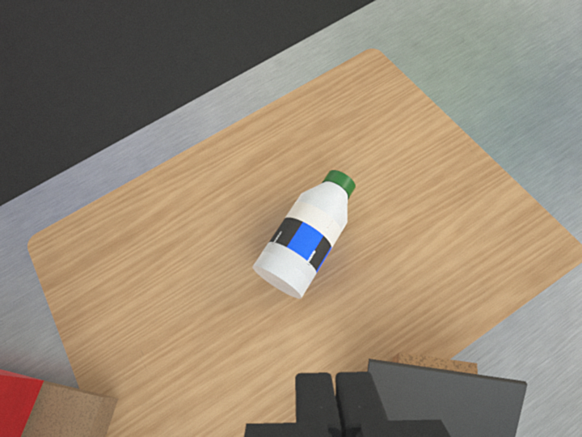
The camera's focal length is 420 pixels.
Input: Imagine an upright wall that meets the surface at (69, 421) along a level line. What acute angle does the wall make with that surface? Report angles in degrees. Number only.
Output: 90
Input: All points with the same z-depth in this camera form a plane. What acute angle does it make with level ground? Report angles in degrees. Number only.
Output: 25
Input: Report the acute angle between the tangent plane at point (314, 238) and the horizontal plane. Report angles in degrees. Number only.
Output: 31
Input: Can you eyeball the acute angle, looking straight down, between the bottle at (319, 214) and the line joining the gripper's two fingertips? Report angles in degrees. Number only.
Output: 57
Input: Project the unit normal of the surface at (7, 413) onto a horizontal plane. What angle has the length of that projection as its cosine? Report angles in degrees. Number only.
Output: 10
